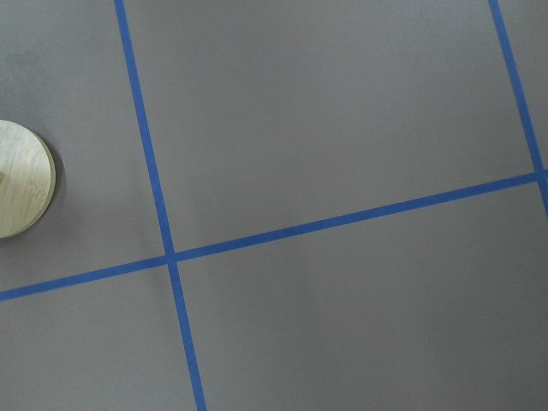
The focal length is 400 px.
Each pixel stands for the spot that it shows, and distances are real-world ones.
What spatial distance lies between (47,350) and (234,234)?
23.6 cm

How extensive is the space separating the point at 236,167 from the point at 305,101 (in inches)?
4.21

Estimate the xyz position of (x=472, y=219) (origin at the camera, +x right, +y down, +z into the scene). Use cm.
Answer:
(21.4, 1.3, 43.1)

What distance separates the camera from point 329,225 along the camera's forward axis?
43.4cm

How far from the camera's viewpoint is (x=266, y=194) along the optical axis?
0.438 meters

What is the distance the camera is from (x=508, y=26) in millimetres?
450

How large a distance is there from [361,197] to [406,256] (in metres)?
0.079

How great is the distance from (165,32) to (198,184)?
0.595 feet

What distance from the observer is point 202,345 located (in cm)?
42.5

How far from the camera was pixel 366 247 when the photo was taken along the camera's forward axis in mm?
431

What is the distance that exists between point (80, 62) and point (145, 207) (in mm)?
187

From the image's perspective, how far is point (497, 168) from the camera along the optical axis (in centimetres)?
43.6

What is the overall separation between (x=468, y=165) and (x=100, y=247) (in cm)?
41.3

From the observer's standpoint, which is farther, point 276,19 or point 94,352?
point 276,19

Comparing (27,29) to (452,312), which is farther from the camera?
(27,29)

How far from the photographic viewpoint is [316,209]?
436 millimetres

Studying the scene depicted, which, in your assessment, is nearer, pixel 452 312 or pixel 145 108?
pixel 452 312

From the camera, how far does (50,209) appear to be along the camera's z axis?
0.442 metres

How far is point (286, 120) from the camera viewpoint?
1.463ft

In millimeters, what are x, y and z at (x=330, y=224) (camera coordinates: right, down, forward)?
(61, 18, 434)

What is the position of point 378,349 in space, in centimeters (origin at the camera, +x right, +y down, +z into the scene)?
(11.0, 15.0, 42.1)
